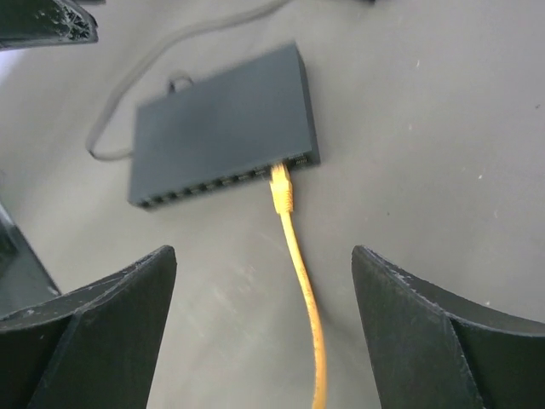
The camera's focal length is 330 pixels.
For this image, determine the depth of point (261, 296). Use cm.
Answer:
22.2
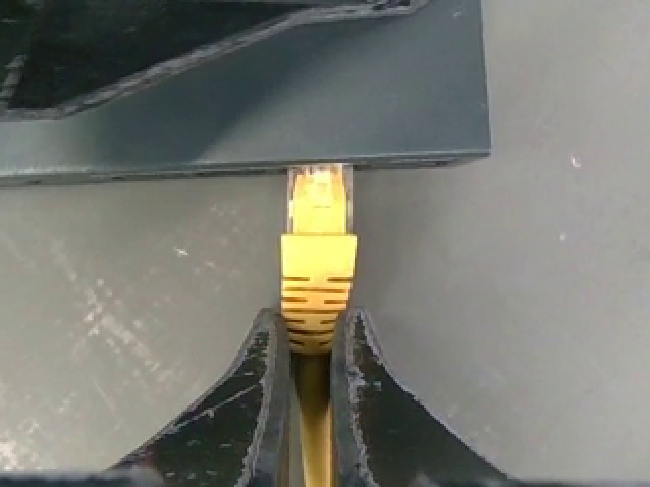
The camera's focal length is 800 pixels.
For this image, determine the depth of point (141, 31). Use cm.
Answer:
9.4
